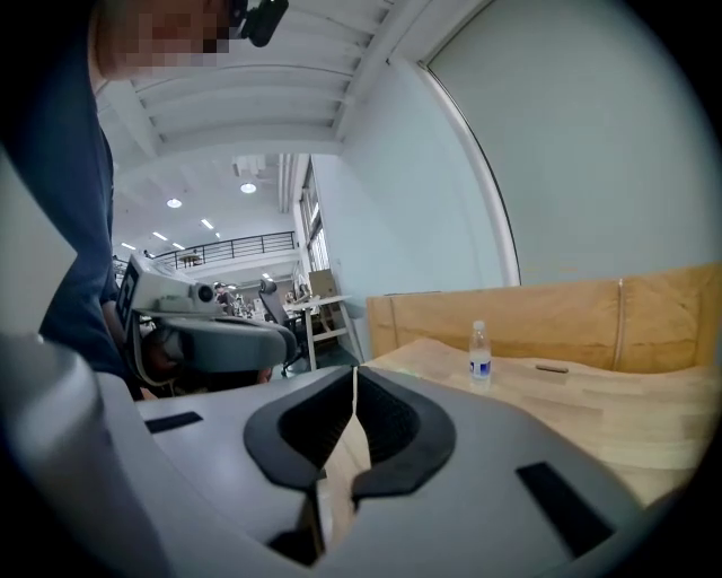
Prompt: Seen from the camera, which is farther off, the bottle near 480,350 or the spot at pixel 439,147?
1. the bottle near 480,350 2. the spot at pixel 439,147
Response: 2. the spot at pixel 439,147

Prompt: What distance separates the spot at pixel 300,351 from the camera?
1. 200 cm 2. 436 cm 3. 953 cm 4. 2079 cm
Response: 1. 200 cm

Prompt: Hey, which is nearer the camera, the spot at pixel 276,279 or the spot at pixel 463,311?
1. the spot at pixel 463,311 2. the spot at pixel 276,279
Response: 1. the spot at pixel 463,311

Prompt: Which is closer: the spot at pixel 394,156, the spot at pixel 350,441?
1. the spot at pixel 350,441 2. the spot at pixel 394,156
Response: 1. the spot at pixel 350,441

